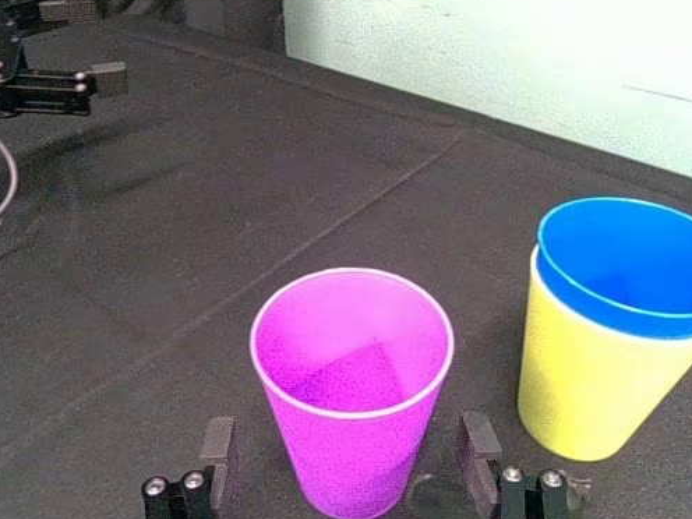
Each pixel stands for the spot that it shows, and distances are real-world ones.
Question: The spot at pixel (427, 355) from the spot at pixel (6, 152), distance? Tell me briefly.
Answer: That's roughly 28.5 cm.

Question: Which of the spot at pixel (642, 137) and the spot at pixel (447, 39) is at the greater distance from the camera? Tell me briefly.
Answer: The spot at pixel (447, 39) is further.

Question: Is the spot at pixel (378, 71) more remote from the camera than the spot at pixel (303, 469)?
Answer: Yes

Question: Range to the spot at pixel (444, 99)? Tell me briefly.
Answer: I'd say 82.7 cm.

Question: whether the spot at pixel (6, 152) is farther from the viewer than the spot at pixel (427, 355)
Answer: Yes

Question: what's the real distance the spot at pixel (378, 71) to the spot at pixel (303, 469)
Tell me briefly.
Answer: I get 79.5 cm.

